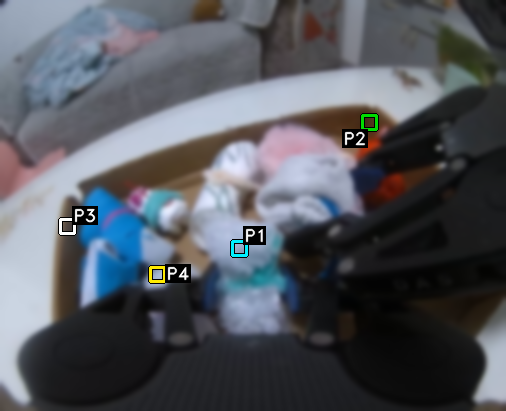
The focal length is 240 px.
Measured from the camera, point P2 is two hundred twelve millimetres away.
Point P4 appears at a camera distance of one hundred thirty-four millimetres.
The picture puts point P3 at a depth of one hundred thirty-nine millimetres.
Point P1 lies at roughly one hundred twenty-four millimetres from the camera.
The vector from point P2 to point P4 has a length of two hundred thirty-four millimetres.
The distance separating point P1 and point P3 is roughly one hundred thirty-six millimetres.
